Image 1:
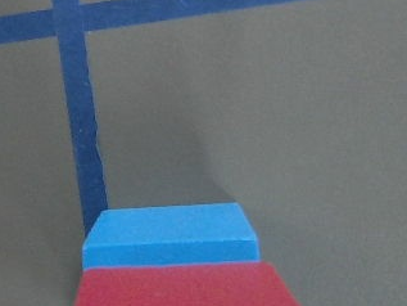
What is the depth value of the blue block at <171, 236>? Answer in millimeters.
180
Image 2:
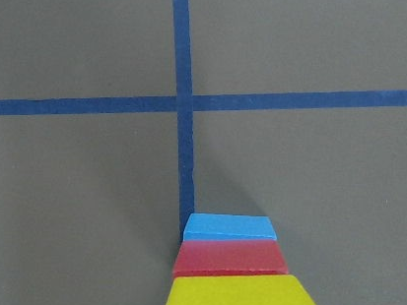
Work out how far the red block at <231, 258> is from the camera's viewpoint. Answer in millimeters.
219
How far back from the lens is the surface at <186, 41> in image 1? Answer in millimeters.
214
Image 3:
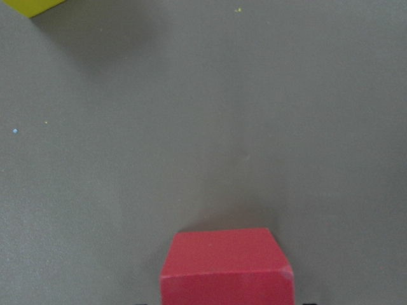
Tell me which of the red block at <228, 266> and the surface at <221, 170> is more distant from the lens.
surface at <221, 170>
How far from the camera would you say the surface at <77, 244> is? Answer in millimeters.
161
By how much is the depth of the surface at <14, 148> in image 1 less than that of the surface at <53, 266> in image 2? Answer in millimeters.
90
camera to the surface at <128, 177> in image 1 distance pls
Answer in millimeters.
219
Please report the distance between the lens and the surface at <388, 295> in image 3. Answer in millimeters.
160
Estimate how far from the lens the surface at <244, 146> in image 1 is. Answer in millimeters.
220
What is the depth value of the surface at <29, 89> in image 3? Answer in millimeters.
156
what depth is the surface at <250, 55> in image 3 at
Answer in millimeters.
153
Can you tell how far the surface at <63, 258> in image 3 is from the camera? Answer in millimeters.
162
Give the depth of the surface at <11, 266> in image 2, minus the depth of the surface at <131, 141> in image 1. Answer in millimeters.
89
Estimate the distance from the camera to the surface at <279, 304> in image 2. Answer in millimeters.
153
